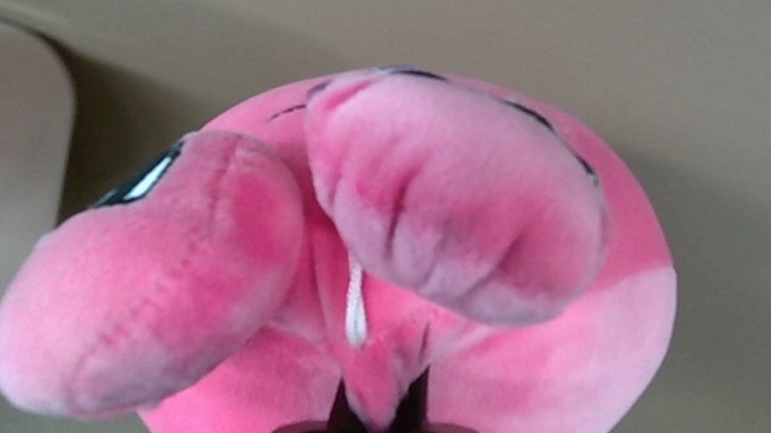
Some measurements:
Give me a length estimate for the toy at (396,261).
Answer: I'd guess 15 cm.
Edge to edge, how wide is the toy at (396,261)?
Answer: I'd put it at 7 cm.
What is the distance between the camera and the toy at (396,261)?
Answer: The toy at (396,261) sits about 12 cm away.
